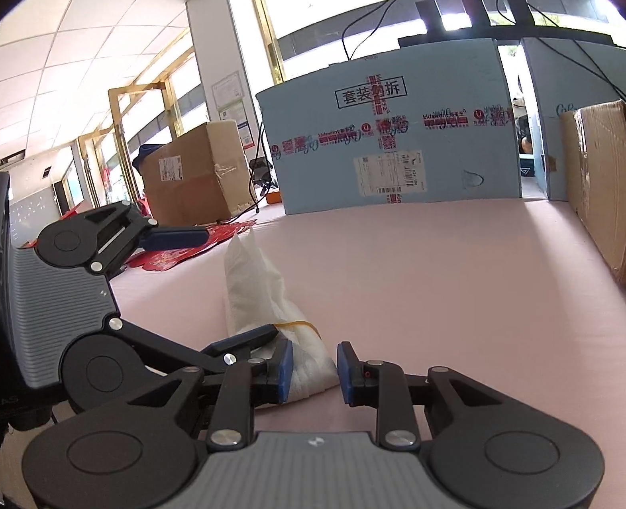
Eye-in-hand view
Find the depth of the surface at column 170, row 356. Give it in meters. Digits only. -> 0.131
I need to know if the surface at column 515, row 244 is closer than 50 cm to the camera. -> yes
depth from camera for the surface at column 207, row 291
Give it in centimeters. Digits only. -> 34.1
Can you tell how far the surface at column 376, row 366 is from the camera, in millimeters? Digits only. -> 96
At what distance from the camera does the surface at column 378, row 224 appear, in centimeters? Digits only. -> 43.4
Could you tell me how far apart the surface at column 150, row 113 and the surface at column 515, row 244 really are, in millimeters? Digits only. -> 4436
